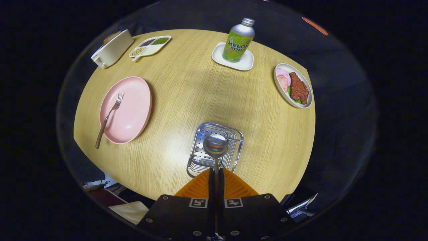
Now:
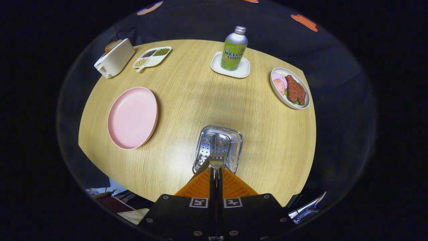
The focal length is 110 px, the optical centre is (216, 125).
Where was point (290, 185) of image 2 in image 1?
[284, 184]
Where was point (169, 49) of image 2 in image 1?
[168, 38]
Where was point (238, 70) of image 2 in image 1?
[240, 62]
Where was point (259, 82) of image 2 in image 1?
[262, 76]
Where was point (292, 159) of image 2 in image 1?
[289, 158]
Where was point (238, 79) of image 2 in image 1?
[240, 72]
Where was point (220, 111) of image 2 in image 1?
[219, 105]
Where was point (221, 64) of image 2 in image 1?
[223, 54]
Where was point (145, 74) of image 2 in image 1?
[141, 63]
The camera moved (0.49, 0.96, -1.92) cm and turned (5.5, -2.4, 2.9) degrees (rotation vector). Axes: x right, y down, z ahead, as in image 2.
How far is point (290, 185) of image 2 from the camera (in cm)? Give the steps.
Same point in image 1: (284, 184)
Lens distortion: too large to triangulate
Depth by eye ≈ 25.1 cm
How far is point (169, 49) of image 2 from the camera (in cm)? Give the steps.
Same point in image 1: (168, 38)
Lens distortion: too large to triangulate
Depth by eye ≈ 32.3 cm
